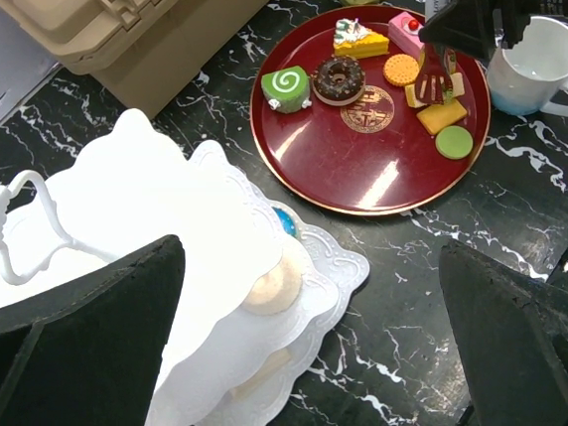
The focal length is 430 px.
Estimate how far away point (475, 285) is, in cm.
11.5
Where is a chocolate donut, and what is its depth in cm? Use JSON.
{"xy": [338, 75], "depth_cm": 56.2}
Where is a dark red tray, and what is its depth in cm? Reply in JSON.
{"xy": [352, 155], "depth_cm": 54.5}
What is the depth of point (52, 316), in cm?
7.8
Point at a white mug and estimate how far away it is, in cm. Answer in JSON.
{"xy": [551, 61], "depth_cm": 50.5}
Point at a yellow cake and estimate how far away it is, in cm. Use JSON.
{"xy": [357, 43], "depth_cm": 56.1}
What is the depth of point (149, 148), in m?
0.28
